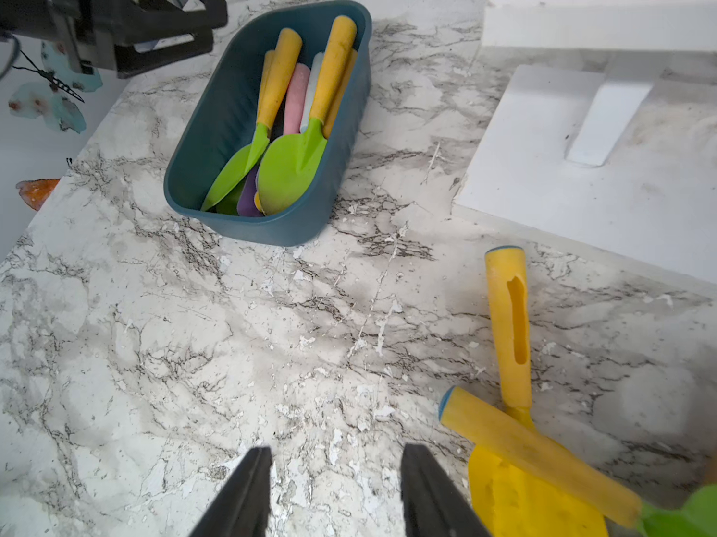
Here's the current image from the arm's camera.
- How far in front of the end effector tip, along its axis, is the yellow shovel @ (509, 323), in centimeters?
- 12.0 centimeters
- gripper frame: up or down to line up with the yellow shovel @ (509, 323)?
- down
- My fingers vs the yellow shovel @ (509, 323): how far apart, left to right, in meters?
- right by 0.119 meters
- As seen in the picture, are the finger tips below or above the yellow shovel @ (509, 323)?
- below
